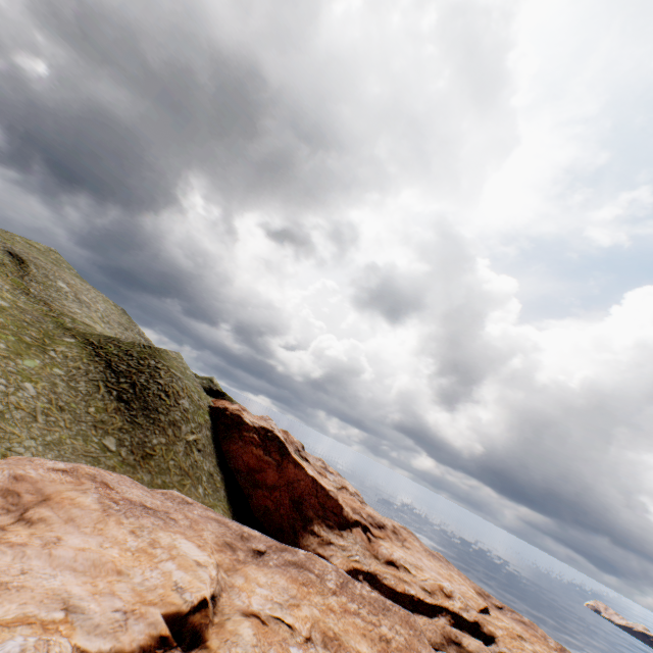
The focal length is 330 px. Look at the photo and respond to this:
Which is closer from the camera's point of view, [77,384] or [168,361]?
[77,384]

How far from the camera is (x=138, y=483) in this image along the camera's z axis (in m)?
25.7

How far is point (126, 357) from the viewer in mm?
38219

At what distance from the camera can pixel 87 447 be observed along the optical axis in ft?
85.2

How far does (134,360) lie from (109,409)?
8.72 m

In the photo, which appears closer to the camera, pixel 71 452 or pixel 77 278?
pixel 71 452

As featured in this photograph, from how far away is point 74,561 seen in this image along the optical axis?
619 inches

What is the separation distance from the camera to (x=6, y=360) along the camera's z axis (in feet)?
87.7

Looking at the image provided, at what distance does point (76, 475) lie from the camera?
2098 cm

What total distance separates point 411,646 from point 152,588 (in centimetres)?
1918

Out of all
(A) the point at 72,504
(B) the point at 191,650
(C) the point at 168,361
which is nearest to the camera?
(B) the point at 191,650

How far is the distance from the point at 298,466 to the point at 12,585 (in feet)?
103

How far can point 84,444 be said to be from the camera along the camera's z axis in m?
26.0

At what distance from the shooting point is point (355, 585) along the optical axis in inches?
1071

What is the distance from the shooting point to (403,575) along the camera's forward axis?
39031 mm

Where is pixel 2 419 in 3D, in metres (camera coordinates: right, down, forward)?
(-21.87, 6.30, 22.05)

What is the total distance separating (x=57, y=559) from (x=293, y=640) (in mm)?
14107

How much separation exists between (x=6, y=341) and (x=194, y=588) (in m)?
27.2

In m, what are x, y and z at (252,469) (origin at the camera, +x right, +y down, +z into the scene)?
(-9.26, 17.95, 40.88)

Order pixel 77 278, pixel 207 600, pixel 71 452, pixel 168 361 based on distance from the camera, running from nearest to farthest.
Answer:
1. pixel 207 600
2. pixel 71 452
3. pixel 168 361
4. pixel 77 278

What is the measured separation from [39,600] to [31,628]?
1.38m

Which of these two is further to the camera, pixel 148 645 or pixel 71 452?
pixel 71 452

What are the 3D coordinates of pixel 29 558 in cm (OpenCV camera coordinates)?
(-1348, 1052, 1480)
